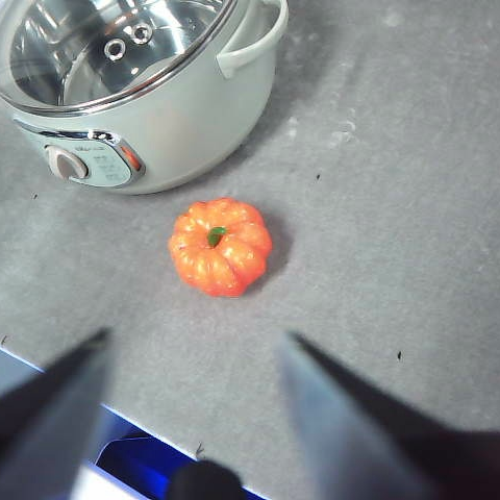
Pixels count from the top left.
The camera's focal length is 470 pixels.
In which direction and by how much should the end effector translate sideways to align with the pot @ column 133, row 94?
left 4.4 centimetres
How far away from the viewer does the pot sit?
33.7 centimetres
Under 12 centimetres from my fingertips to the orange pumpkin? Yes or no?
no
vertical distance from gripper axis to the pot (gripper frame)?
up 5.4 centimetres
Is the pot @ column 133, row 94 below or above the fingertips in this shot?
above
